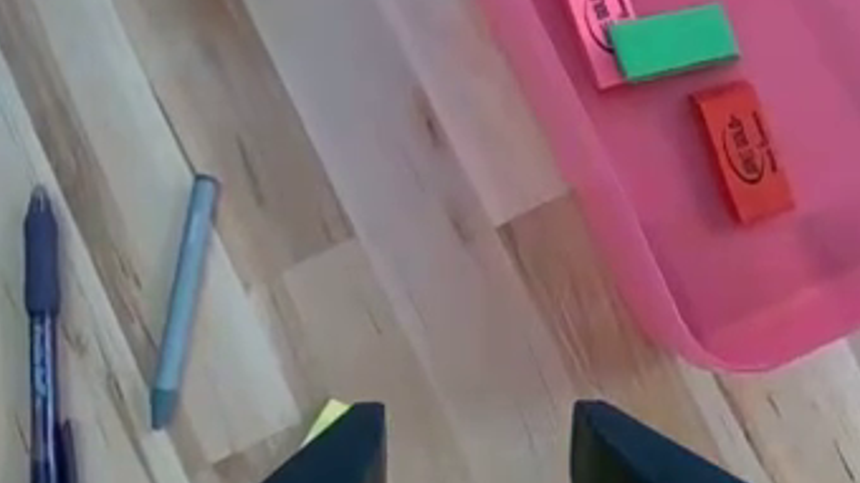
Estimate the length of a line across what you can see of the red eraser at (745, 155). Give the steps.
Real size ≈ 4.8 cm
Edges: (723, 87), (766, 217)
Size in pixels = √((766 − 723)² + (217 − 87)²) = 137 px
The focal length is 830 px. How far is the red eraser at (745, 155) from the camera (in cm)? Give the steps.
Depth = focal length × real size ÷ size in pixels = 830 × 4.8 ÷ 137 = 29.1 cm
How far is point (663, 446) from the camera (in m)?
0.091
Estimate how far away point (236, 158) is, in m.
0.295
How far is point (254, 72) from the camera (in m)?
0.300
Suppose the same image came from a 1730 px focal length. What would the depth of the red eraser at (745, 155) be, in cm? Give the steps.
Depth = focal length × real size ÷ size in pixels = 1730 × 4.8 ÷ 137 = 60.6 cm
